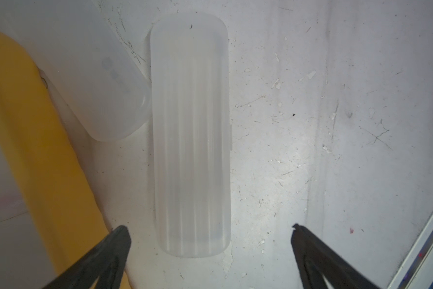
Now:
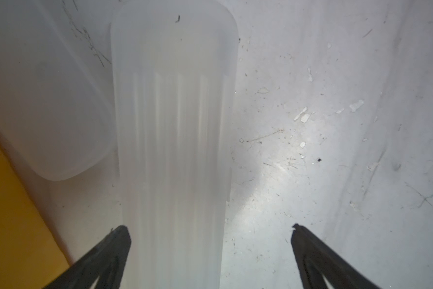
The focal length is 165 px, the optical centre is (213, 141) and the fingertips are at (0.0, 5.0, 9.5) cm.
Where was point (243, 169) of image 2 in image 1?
[240, 127]
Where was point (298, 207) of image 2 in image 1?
[285, 154]
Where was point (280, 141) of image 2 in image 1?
[263, 103]
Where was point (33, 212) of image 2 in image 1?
[82, 175]
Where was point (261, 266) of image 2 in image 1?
[264, 210]
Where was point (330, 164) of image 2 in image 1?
[302, 117]
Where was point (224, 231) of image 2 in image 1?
[230, 181]
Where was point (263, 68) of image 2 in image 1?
[245, 56]
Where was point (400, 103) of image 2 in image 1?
[340, 70]
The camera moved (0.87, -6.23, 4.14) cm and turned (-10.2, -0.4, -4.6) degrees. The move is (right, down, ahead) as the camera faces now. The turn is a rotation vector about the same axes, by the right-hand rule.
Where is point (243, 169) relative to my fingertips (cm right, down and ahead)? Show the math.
Same point in image 1: (240, 127)
Lens distortion: small
With the camera's turn undone = (240, 127) rotated by (10.2, 0.4, 4.6) degrees = (244, 99)
Parallax in y = 99 − 169 = -70 px
Pixels from centre = 99 − 141 = -42 px
Depth = (focal length × move down − pixels from centre × move ahead) ÷ parallax = (165 × (-6.23) − (-42) × 4.14) ÷ (-70) = (-1027.95 − (-173.88)) ÷ (-70) = -854.07 ÷ (-70) = 12.2 cm
Right of the camera ≈ 2.2 cm
Down from the camera ≈ 1.9 cm
Offset = (right, down, depth) − fingertips = (2.2, 1.9, 12.2) − (0.0, 5.0, 9.5) = (2.2, -3.1, 2.7) cm
Between the fingers? no
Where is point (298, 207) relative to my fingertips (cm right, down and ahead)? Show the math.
Same point in image 1: (285, 154)
Lens distortion: small
With the camera's turn undone = (285, 154) rotated by (10.2, 0.4, 4.6) degrees = (286, 130)
Parallax in y = 130 − 207 = -77 px
Pixels from centre = 130 − 141 = -11 px
Depth = (focal length × move down − pixels from centre × move ahead) ÷ parallax = (165 × (-6.23) − (-11) × 4.14) ÷ (-77) = (-1027.95 − (-45.54)) ÷ (-77) = -982.41 ÷ (-77) = 12.8 cm
Right of the camera ≈ 6.6 cm
Down from the camera ≈ 4.8 cm
Offset = (right, down, depth) − fingertips = (6.6, 4.8, 12.8) − (0.0, 5.0, 9.5) = (6.6, -0.2, 3.3) cm
Between the fingers? no
